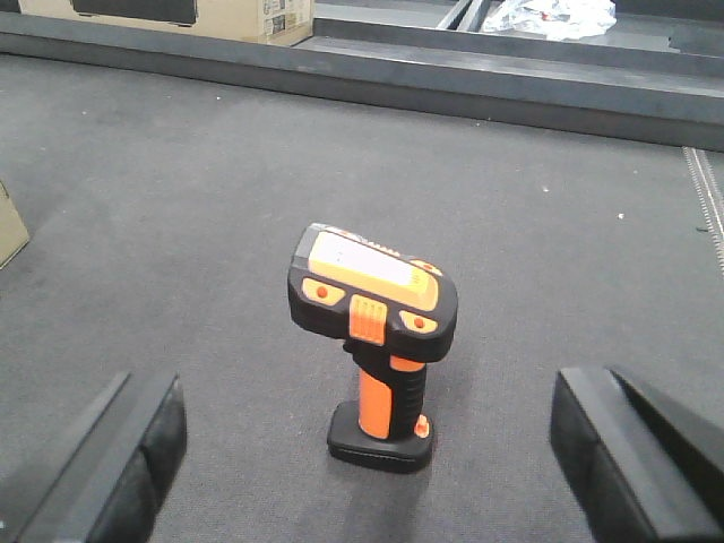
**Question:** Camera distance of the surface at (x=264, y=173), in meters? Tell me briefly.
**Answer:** The estimated depth of the surface at (x=264, y=173) from the camera is 0.754 m.

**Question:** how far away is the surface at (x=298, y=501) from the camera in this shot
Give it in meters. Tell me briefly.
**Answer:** The camera is separated from the surface at (x=298, y=501) by 0.400 m.

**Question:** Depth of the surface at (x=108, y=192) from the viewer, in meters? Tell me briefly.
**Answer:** The surface at (x=108, y=192) has a depth from the camera of 0.713 m.

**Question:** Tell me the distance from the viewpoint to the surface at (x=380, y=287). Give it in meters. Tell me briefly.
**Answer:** The distance between the lens and the surface at (x=380, y=287) is 0.323 m.

